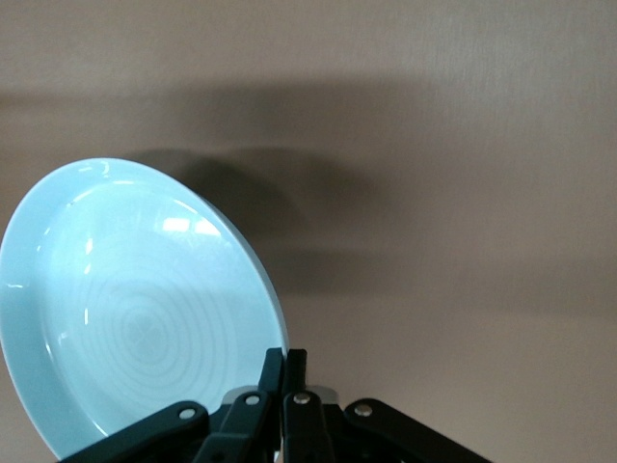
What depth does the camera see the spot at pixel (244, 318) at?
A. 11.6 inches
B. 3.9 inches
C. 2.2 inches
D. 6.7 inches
D
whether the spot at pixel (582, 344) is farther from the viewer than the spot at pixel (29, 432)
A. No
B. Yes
A
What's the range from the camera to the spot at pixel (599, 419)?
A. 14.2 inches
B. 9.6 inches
B
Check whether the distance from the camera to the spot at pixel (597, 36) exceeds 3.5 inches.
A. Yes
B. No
A
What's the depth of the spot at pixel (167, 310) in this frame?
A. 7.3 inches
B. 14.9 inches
A
